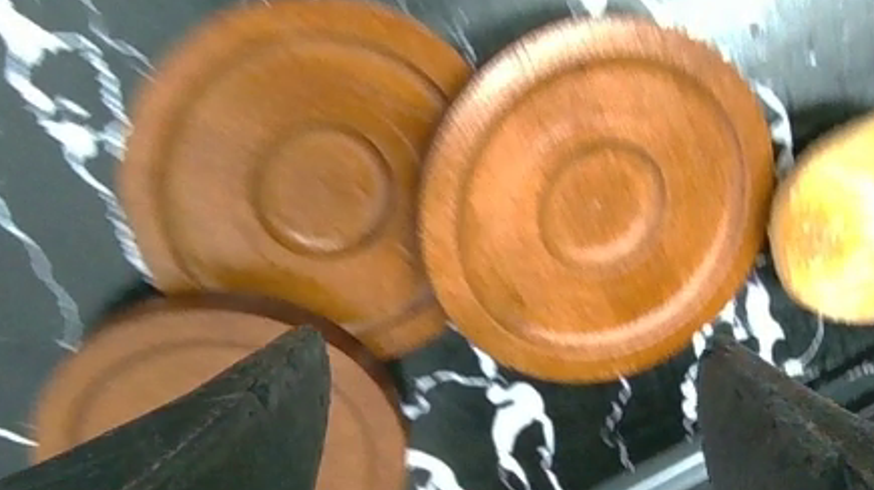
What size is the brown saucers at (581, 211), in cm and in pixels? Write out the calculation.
Actual size ≈ 10.8 cm
Endpoints: (472, 340), (718, 53)
Apparent size = sqrt((718 - 472)^2 + (340 - 53)^2) = 378 px
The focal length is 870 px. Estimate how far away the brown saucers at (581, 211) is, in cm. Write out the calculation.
Depth = focal length * actual size / apparent size = 870 * 10.8 / 378 = 24.9 cm
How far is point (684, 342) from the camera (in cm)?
27.5
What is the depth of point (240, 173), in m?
0.244
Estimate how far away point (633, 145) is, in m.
0.251
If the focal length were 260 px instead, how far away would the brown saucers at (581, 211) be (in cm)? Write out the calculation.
Depth = focal length * actual size / apparent size = 260 * 10.8 / 378 = 7.4 cm
